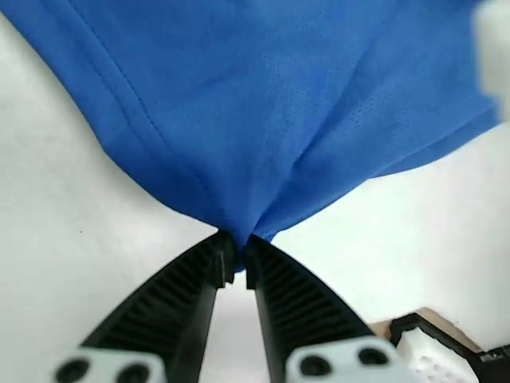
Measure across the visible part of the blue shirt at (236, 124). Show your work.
Actual size ≈ 17.0 cm
Opposite edges: (90, 124), (496, 124)
Size in pixels = 496 - 90 = 406 px
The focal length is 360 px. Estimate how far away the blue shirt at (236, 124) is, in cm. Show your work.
Distance from the camera = focal length * actual size / size in pixels = 360 * 17.0 / 406 = 15.1 cm
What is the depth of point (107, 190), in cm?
16.4
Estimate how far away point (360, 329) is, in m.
0.08
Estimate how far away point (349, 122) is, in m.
0.15
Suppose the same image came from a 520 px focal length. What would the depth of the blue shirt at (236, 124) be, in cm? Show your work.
Distance from the camera = focal length * actual size / size in pixels = 520 * 17.0 / 406 = 21.8 cm
